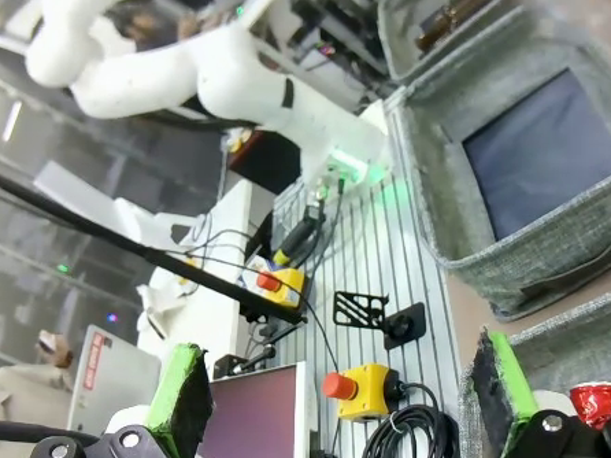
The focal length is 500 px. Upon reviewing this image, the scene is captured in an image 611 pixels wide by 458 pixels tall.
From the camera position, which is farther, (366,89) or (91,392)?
(366,89)

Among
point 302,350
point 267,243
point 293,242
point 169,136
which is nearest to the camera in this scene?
point 302,350

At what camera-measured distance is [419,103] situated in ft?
1.92

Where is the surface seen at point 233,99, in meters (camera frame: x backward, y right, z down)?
(-0.841, -0.126, -0.224)

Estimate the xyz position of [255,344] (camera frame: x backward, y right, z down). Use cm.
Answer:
(-106.7, -11.0, 25.2)

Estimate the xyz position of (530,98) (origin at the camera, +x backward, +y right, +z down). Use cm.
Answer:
(-53.7, 26.6, -15.6)

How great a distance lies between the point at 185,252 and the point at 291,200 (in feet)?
1.03

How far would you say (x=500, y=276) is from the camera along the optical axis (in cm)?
38.6

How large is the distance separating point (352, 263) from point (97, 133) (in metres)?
3.19

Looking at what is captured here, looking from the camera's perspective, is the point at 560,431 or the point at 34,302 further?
the point at 34,302

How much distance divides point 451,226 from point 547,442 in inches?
15.31

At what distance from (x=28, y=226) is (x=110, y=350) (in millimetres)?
2406

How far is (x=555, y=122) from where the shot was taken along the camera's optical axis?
0.49 metres

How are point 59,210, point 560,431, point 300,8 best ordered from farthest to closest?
point 300,8 → point 59,210 → point 560,431

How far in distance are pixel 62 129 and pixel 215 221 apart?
2.70 m

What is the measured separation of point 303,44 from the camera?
9.190 ft

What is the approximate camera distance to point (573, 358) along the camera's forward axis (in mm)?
363

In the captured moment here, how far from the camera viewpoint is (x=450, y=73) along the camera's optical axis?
1.845ft

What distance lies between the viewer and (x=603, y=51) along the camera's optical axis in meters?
0.38

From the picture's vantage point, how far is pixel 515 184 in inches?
20.11

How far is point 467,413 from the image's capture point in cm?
35.5

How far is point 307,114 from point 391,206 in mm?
240

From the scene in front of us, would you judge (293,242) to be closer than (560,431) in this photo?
No
